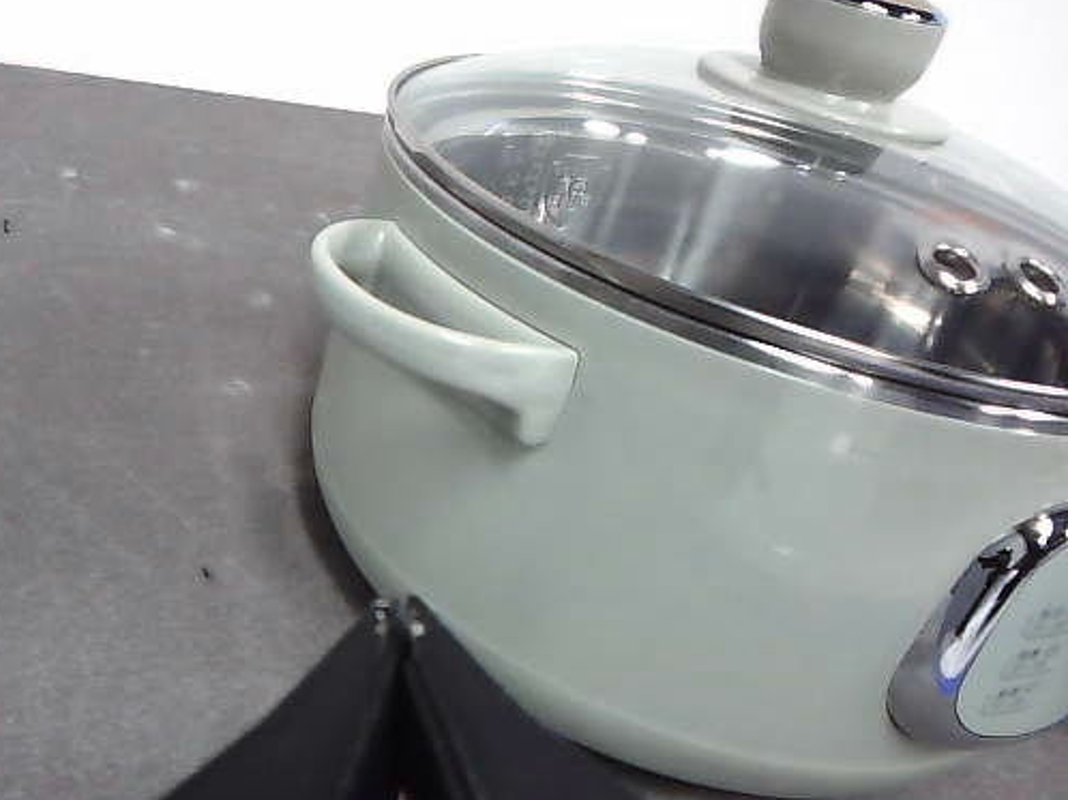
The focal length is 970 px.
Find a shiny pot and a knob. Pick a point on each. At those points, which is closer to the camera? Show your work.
Shiny pot: at (693, 393), depth: about 20.4 cm
Knob: at (850, 35), depth: about 25.3 cm
Compare the depths: 20.4 < 25.3
Closer: shiny pot
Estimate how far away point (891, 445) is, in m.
0.198
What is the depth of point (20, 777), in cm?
24.1
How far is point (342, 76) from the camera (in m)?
0.764
